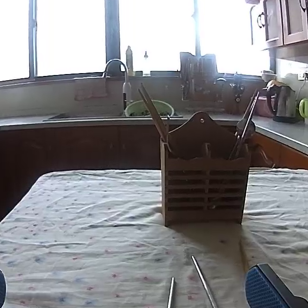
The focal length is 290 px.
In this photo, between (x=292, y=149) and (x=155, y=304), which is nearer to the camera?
(x=155, y=304)

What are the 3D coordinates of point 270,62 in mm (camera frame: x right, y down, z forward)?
(990, -779, 2266)

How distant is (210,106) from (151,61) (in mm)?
620

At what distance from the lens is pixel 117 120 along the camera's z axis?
62.69 inches

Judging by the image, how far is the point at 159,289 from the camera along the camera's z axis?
1.049 feet

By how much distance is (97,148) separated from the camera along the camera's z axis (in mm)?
1622

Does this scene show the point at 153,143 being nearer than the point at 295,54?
Yes

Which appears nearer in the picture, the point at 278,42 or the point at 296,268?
the point at 296,268

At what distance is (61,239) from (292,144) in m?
0.951

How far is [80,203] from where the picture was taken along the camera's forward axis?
0.570 metres

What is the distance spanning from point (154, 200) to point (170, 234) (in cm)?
14.4

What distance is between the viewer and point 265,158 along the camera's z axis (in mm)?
1338

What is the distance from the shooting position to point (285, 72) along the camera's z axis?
2127 mm

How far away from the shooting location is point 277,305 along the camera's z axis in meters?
0.082

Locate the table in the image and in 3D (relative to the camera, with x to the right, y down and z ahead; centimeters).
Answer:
[61,232], at (-15.1, 12.8, 45.3)

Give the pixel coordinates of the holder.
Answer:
(203, 187)

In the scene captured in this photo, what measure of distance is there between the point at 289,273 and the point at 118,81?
75.32 inches

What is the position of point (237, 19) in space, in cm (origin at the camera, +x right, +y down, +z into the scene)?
(70.8, -111.6, 218.7)

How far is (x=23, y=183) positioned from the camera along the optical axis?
164.4 cm
